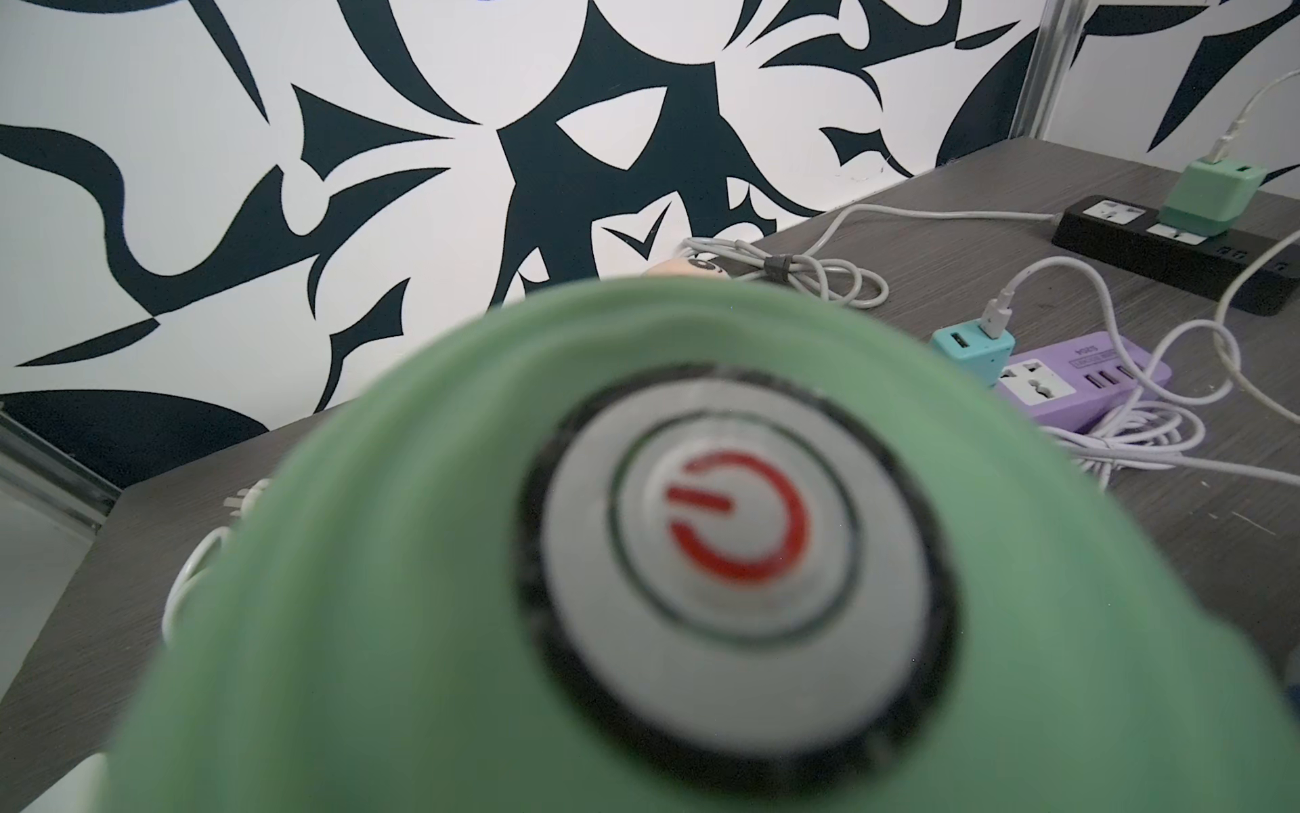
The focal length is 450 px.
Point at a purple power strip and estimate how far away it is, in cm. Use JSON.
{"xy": [1063, 382], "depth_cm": 29.7}
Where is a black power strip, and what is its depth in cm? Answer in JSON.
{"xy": [1112, 230], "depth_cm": 40.7}
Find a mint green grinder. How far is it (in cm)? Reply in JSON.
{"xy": [819, 639], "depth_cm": 9.5}
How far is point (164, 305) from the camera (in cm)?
38.0
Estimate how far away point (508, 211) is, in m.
0.462
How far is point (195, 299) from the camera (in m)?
0.386
